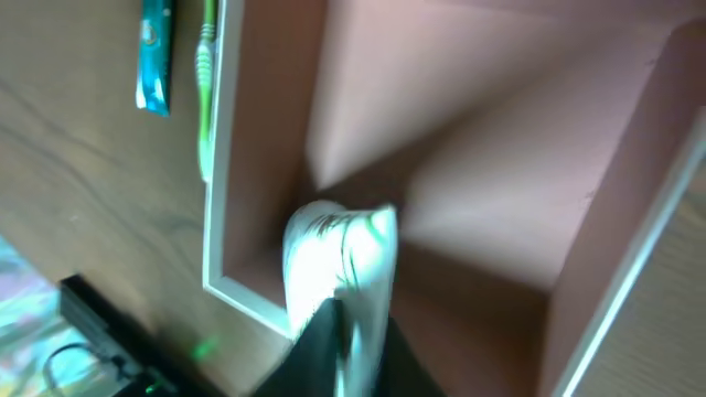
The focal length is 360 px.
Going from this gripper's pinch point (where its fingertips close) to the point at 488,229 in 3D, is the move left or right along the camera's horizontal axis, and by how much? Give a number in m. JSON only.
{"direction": "right", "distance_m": 0.088}

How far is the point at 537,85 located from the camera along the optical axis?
0.644 ft

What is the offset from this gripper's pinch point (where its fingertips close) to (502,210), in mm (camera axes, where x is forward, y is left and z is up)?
(125, -94, 27)

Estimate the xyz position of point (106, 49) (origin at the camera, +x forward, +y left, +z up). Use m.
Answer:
(0.346, 0.237, 0.144)

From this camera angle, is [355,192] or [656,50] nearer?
[656,50]

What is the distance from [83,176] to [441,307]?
0.43m

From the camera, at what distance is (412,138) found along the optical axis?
9.22 inches

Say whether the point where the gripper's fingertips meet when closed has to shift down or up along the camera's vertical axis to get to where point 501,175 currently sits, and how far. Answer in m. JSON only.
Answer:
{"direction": "up", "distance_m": 0.048}

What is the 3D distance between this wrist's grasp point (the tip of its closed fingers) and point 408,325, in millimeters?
148

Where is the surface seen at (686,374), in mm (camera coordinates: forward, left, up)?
(198, -187, -98)

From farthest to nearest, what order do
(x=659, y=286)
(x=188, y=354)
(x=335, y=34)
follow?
(x=188, y=354) > (x=335, y=34) > (x=659, y=286)

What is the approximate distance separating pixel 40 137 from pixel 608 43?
57.8 centimetres

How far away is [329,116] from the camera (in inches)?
10.11

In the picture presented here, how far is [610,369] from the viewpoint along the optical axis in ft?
0.70

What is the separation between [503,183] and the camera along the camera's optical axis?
0.22m

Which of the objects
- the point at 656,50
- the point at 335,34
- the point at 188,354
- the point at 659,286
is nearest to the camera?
the point at 656,50

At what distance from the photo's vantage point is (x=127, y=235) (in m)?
0.41

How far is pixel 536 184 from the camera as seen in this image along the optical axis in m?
0.21

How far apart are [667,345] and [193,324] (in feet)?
1.32

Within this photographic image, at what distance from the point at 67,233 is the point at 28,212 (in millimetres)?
97

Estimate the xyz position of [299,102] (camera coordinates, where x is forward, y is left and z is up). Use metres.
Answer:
(0.246, 0.034, 0.065)

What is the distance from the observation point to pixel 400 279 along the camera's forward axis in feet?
0.86

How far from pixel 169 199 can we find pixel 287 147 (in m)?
0.18

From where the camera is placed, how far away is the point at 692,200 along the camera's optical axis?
7.01 inches

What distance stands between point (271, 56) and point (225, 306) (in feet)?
0.84

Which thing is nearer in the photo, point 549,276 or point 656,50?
point 656,50
